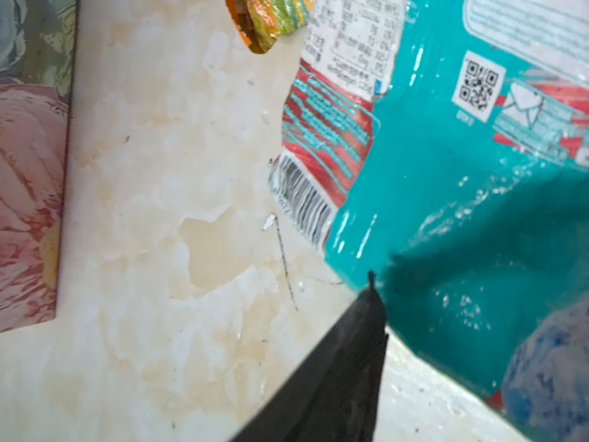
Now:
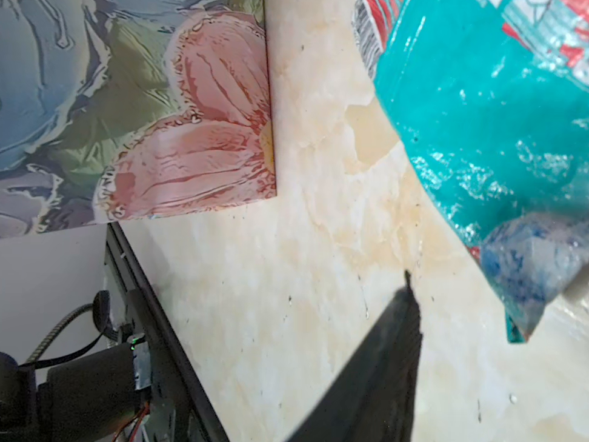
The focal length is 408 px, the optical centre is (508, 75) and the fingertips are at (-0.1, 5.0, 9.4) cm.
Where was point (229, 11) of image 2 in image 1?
[20, 84]
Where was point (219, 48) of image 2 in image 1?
out of view
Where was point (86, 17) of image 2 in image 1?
out of view
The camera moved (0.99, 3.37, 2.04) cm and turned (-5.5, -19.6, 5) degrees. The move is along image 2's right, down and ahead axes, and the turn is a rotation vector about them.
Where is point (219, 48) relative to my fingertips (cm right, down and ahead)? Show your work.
Same point in image 1: out of view, so can't triangulate
Estimated depth ≈ 22.4 cm
Right of the camera = (x - centre x) * depth / focal length = (219 - 508) * 22.4 / 408 = -15.9 cm
Down from the camera = (y - centre y) * depth / focal length = (48 - 75) * 22.4 / 408 = -1.5 cm
From the fingertips = (right, down, depth) - fingertips = (-15.9, -1.5, 22.4) - (-0.1, 5.0, 9.4) = (-15.8, -6.5, 13.0) cm
Is that point where the fingertips would close? no
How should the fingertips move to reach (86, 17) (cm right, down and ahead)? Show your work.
Same point in image 1: out of view, so can't triangulate
Estimated depth ≈ 18.0 cm
Right of the camera ≈ -18.6 cm
Down from the camera ≈ -2.4 cm
From the fingertips = (right, down, depth) - fingertips = (-18.6, -2.4, 18.0) - (-0.1, 5.0, 9.4) = (-18.5, -7.4, 8.6) cm
Is that point where the fingertips would close? no
